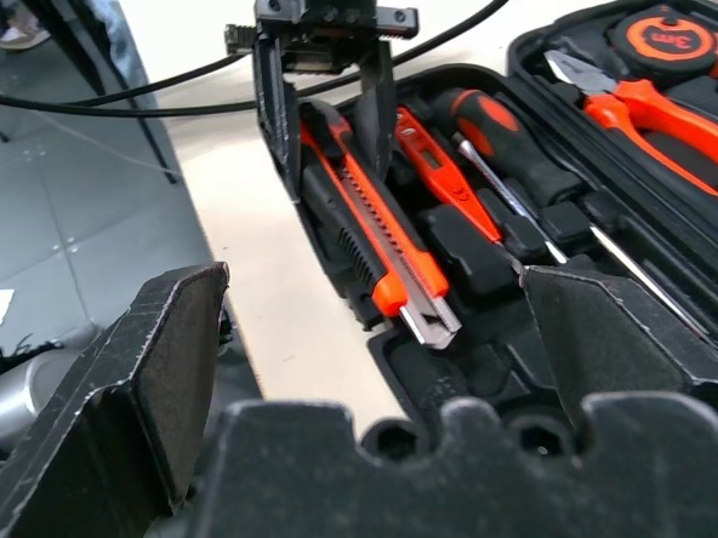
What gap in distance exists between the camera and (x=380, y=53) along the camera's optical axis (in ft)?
0.746

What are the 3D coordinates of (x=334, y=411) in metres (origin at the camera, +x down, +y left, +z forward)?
(0.015, 0.003, 0.051)

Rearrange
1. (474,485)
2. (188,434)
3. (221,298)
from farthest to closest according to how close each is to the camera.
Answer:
(221,298) > (188,434) > (474,485)

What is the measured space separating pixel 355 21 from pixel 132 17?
0.957 feet

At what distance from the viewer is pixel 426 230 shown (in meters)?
0.229

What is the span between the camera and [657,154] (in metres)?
0.233

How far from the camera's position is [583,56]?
0.934 feet

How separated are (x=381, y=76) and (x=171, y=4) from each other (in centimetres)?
28.9

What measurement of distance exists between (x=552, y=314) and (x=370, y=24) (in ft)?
0.568

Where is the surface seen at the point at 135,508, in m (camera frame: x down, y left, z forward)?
(0.032, 0.030, 0.063)

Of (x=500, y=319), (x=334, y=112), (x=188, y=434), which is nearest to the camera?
(x=188, y=434)

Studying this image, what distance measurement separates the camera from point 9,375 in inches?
14.10

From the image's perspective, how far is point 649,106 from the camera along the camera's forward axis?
0.251 m

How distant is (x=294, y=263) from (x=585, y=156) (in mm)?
152

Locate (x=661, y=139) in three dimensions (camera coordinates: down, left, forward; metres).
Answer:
(-0.066, -0.155, 0.249)

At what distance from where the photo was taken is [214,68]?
1.094 ft

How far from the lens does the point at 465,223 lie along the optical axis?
22.7cm

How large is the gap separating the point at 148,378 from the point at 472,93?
0.826 ft

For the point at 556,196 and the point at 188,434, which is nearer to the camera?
the point at 188,434

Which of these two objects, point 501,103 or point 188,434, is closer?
point 188,434

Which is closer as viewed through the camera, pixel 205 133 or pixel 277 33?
pixel 277 33

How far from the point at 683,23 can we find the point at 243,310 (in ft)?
0.990

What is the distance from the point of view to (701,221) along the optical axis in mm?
211
